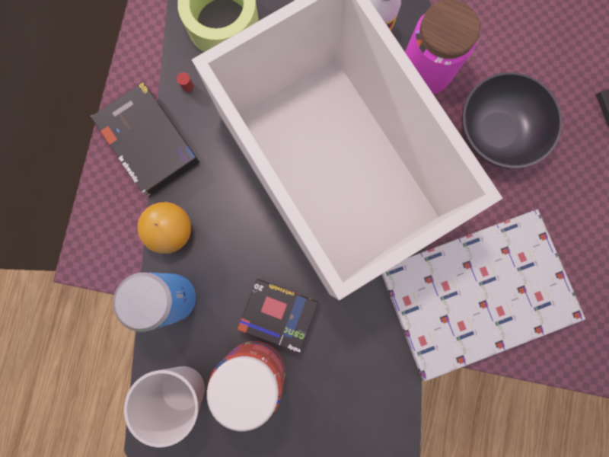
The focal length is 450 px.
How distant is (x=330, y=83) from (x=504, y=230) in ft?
1.057

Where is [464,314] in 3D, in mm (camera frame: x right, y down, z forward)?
(216, 115, 608)

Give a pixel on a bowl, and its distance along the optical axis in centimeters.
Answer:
(511, 120), 65.0 centimeters

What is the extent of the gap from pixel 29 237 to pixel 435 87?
727 mm

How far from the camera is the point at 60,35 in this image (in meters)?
0.777

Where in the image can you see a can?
(153, 300)

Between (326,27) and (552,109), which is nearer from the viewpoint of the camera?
(326,27)

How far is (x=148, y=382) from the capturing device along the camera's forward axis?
554mm

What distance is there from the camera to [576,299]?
2.001ft

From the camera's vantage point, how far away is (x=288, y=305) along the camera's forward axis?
59.4cm

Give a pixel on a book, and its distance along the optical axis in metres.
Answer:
(481, 295), 0.611 metres

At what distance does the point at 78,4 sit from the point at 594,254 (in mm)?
940

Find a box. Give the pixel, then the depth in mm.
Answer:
[145,139], 625 mm

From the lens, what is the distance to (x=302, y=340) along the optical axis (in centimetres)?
58.9

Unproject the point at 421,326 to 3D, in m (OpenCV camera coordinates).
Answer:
(0.157, 0.131, 0.606)

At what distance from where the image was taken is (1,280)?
133.4 cm

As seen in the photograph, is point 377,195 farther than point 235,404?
Yes

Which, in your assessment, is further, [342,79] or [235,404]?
[342,79]

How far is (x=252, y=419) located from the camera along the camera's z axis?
488mm

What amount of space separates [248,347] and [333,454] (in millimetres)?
194

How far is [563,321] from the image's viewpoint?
606 mm
